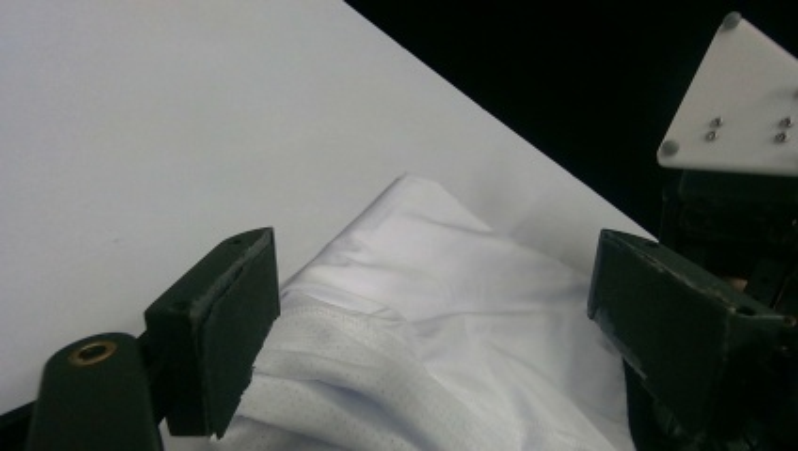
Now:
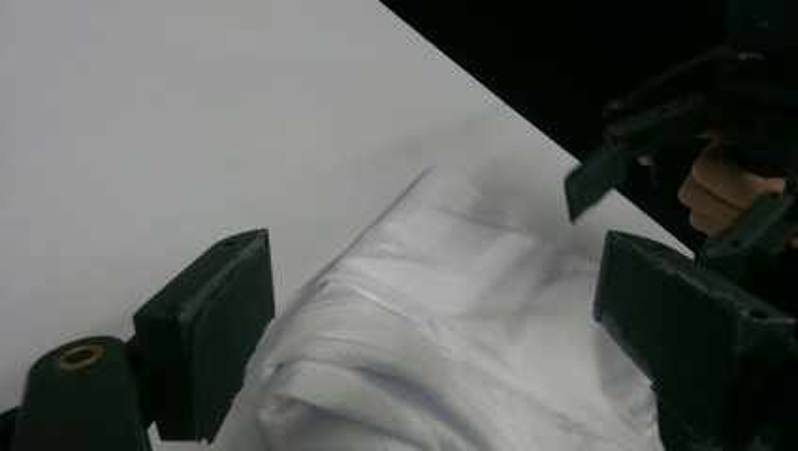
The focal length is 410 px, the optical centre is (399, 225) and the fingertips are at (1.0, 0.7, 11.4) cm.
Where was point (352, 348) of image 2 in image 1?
[305, 360]
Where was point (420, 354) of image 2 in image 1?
[378, 364]
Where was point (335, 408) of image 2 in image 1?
[285, 424]
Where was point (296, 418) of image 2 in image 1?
[246, 435]
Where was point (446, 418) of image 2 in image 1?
[403, 430]
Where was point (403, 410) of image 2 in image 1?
[358, 424]
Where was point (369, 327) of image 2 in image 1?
[326, 337]
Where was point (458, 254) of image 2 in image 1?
[430, 260]
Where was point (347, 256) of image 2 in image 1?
[312, 266]
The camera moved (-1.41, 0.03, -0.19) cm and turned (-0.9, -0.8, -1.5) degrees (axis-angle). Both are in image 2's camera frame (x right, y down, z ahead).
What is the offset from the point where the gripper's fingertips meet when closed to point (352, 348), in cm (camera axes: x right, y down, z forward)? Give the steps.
In image 1: (305, 360)
Lens distortion: small
With the camera's turn undone = (305, 360) rotated by (0.9, 0.8, 1.5) degrees = (308, 350)
Disparity in x = 308 − 352 = -44 px
Pixels from centre = 308 − 399 = -91 px
Depth = (focal length × move right − pixels from centre × move ahead) / disparity = (410 × (-1.41) − (-91) × (-0.19)) / (-44) = (-578.1 − 17.29) / (-44) = -595.39 / (-44) = 13.5 cm
Right of the camera = (x − centre x) × depth / focal length = (352 − 399) × 13.5 / 410 = -1.5 cm
Down from the camera = (y − centre y) × depth / focal length = (348 − 225) × 13.5 / 410 = 4.0 cm
From the fingertips = (right, down, depth) − fingertips = (-1.5, 4.0, 13.5) − (1.0, 0.7, 11.4) = (-2.5, 3.3, 2.1) cm
Is that point where the fingertips would close? no
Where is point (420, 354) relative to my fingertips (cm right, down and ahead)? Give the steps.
In image 1: (378, 364)
Lens distortion: small
With the camera's turn undone = (378, 364) rotated by (0.9, 0.8, 1.5) degrees = (380, 356)
Disparity in x = 380 − 420 = -40 px
Pixels from centre = 380 − 399 = -19 px
Depth = (focal length × move right − pixels from centre × move ahead) / disparity = (410 × (-1.41) − (-19) × (-0.19)) / (-40) = (-578.1 − 3.61) / (-40) = -581.71 / (-40) = 14.5 cm
Right of the camera = (x − centre x) × depth / focal length = (420 − 399) × 14.5 / 410 = 0.7 cm
Down from the camera = (y − centre y) × depth / focal length = (354 − 225) × 14.5 / 410 = 4.6 cm
From the fingertips = (right, down, depth) − fingertips = (0.7, 4.6, 14.5) − (1.0, 0.7, 11.4) = (-0.3, 3.9, 3.1) cm
Is that point where the fingertips would close? no
